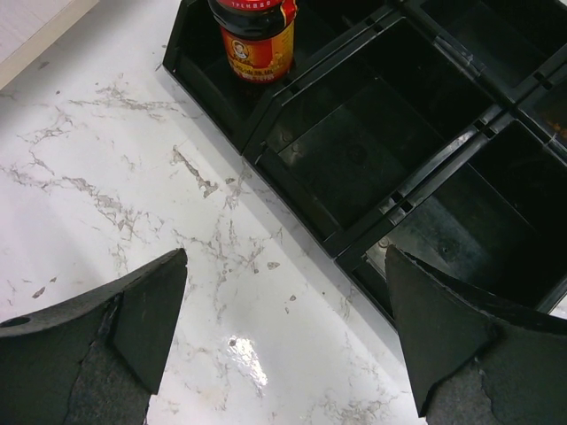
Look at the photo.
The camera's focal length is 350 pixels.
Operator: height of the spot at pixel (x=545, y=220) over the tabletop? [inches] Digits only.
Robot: 0.8
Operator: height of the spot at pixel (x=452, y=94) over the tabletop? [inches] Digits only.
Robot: 2.1
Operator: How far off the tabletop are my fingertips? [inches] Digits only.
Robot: 6.5
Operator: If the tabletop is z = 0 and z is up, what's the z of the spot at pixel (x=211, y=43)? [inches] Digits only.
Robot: 1.1
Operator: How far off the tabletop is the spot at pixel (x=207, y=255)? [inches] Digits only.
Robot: 0.0
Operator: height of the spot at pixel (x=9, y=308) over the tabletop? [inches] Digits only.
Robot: 0.0
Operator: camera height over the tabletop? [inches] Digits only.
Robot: 12.4
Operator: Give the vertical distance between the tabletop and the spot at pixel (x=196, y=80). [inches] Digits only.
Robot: 1.6
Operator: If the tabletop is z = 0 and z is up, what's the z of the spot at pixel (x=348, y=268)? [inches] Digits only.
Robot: 1.4
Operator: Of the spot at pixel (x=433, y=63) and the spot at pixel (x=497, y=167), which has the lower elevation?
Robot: spot at pixel (x=497, y=167)
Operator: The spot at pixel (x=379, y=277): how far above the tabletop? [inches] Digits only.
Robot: 1.8
